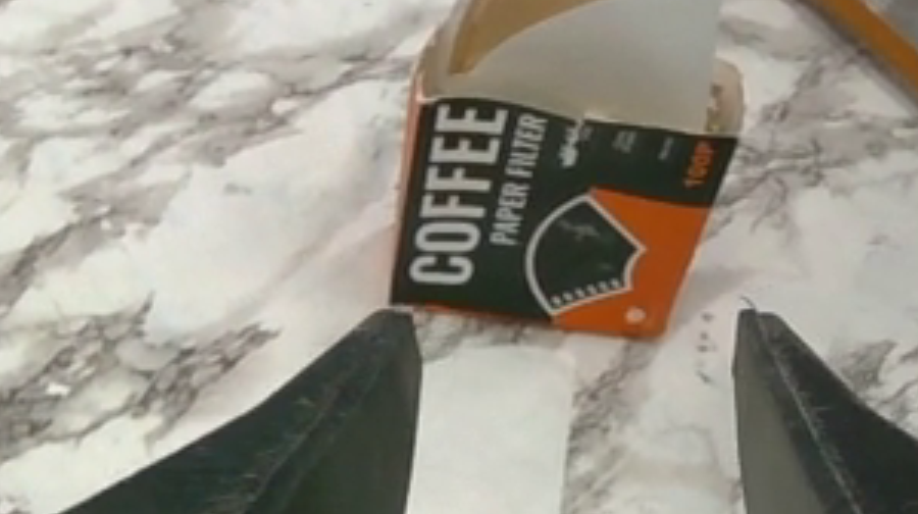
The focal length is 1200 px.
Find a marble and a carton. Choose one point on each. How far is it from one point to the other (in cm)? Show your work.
Marble: pixel (26, 169), depth ≈ 55.9 cm
Carton: pixel (576, 108), depth ≈ 51.0 cm
Offset across the image ≈ 26.2 cm
Depth offset = 55.9 - 51.0 = 4.9 cm
Straight-line distance = √(offset across the image² + depth offset²) = √(26.2² + 4.9²) = 26.7 cm
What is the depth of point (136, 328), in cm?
52.2
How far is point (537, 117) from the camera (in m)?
0.48
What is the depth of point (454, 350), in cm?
55.7
